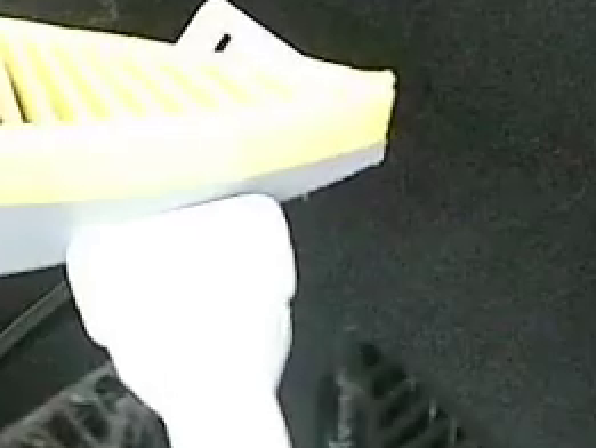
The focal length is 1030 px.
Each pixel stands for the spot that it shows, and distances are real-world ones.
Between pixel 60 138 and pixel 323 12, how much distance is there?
0.534ft

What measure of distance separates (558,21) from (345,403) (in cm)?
17.0

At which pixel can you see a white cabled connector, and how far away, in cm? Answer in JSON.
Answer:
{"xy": [195, 300], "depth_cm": 11.5}

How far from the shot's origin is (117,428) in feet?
0.370

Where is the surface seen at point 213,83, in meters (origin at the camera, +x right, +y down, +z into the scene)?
(-0.009, -0.016, 0.116)

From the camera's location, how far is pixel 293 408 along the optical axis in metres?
0.270

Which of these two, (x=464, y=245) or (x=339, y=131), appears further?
(x=464, y=245)

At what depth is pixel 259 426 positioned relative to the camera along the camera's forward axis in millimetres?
116

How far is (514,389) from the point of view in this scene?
0.894ft

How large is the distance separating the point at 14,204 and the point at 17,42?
20mm

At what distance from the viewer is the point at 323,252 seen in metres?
0.265

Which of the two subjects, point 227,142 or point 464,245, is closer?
point 227,142

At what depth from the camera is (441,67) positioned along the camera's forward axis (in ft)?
0.855

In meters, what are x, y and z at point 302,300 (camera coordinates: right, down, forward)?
(0.001, 0.020, 0.267)

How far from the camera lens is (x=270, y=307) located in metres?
0.118

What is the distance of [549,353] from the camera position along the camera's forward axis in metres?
0.272

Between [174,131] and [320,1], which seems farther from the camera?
[320,1]

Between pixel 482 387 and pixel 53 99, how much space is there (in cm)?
18.9
